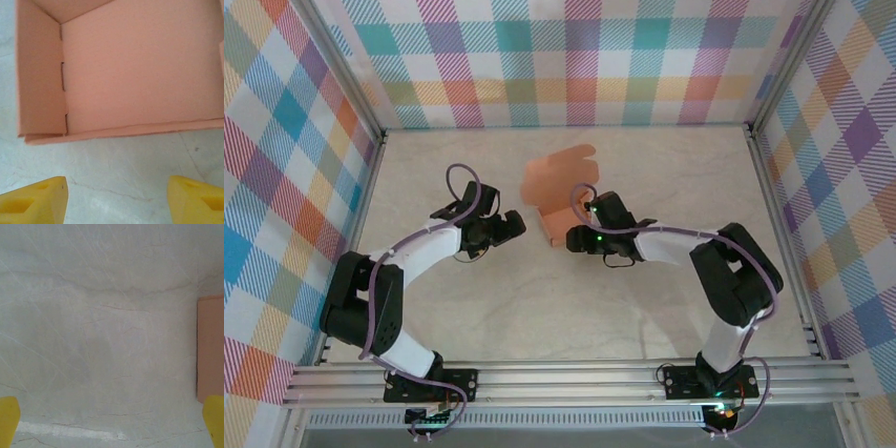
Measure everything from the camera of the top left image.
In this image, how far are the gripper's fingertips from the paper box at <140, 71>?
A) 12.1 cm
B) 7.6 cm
B)
